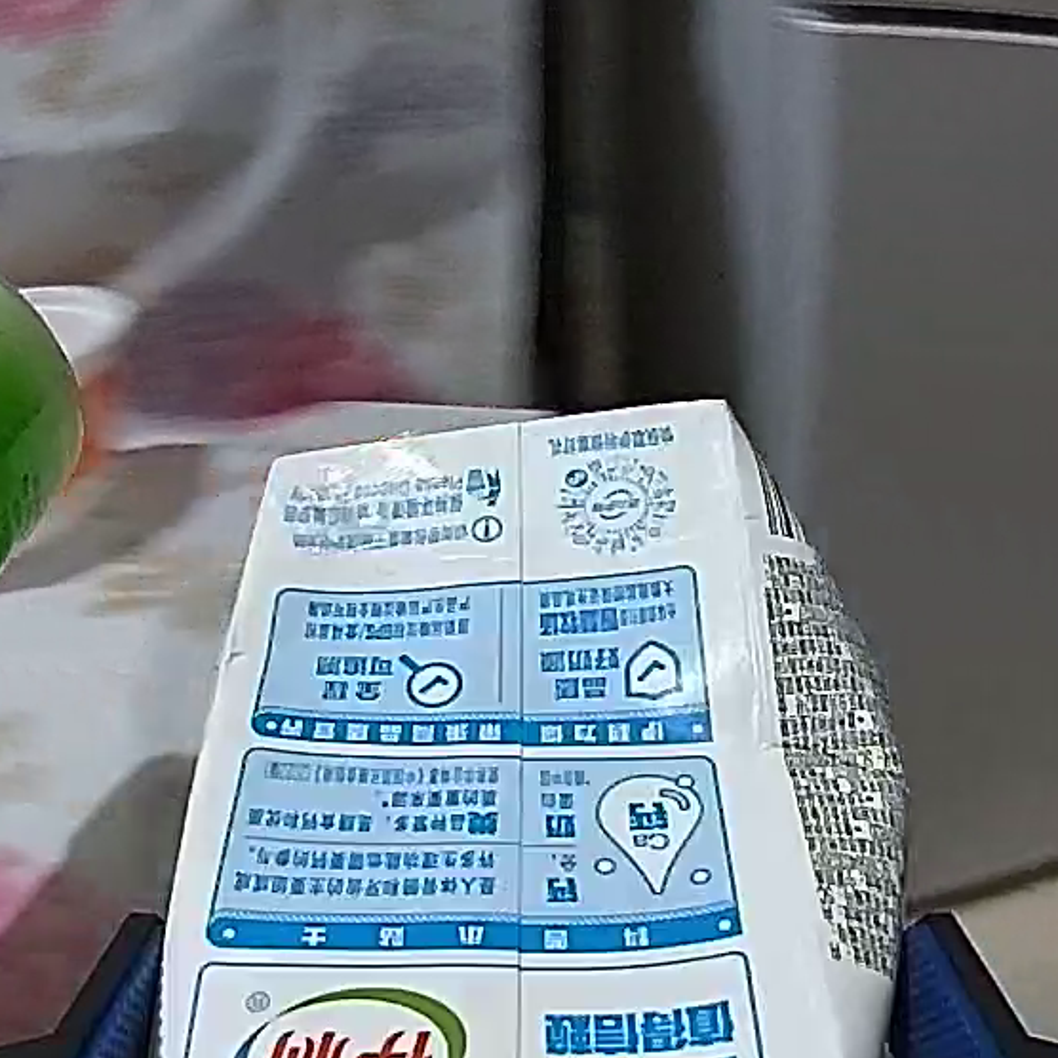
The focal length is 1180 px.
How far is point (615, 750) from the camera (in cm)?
12.3
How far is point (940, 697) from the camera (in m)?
0.679
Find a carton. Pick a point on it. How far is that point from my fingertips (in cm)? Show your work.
Where the fingertips would meet: at (544, 960), depth ~ 12.9 cm
Carton: at (526, 845), depth ~ 11.5 cm
Ahead = object depth - fingertip depth = 11.5 - 12.9 = -1.4 cm
Right of the fingertips ~ -0.2 cm
Down from the fingertips ~ -1.6 cm
Distance = sqrt(ahead**2 + right**2 + down**2) = sqrt((-1.4)**2 + (-0.2)**2 + (-1.6)**2) = 2.1 cm
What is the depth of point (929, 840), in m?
0.764
